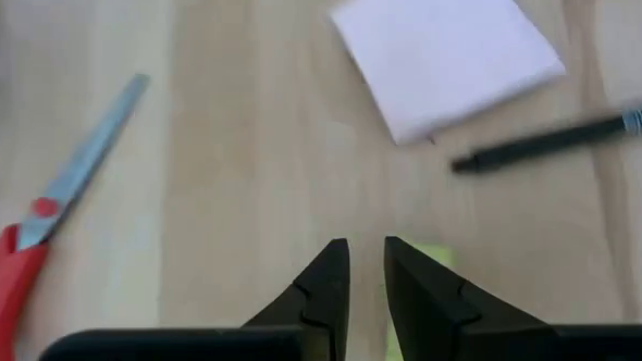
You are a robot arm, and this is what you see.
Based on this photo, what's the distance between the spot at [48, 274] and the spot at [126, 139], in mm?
about 75 mm
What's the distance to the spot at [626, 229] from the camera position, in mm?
about 129 mm
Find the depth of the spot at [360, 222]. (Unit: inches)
about 5.9 in
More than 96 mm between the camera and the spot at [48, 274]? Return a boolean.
true
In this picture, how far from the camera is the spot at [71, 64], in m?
about 0.196 m
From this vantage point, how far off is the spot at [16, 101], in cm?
about 19.7 cm
